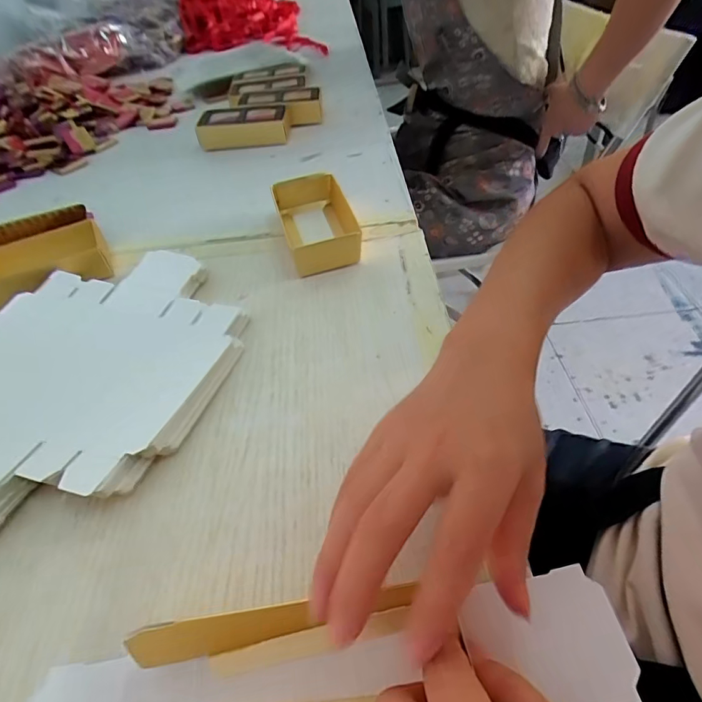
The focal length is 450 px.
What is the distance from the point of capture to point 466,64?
0.752m

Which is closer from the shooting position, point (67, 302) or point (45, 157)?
point (67, 302)

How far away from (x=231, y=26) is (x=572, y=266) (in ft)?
3.557

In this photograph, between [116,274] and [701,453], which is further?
[116,274]

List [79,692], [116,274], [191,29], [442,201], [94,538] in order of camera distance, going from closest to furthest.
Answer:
[79,692], [94,538], [116,274], [442,201], [191,29]

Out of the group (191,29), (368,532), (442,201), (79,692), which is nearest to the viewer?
(368,532)

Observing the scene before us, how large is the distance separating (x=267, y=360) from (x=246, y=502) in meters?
0.109

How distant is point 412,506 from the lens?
164 millimetres

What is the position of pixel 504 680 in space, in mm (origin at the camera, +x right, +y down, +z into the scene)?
(57, 122, 169)

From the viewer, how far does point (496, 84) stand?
75.6cm

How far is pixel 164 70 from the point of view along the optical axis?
3.025ft

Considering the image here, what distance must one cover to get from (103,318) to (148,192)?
318 mm

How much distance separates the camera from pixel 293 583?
22.2 cm

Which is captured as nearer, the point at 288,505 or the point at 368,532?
the point at 368,532

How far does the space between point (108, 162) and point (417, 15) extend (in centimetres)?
57.9

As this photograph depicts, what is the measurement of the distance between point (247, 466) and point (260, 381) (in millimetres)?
66

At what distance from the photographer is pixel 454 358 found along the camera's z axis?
0.757 ft

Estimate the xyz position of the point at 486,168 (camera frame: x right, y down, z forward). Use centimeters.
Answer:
(25.4, -34.3, 85.3)

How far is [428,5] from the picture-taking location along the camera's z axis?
720 mm

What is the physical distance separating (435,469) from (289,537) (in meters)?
0.106

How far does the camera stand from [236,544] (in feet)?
0.782

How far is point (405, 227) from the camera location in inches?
17.23

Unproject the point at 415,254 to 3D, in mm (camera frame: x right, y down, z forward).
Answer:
(57, -86, 406)
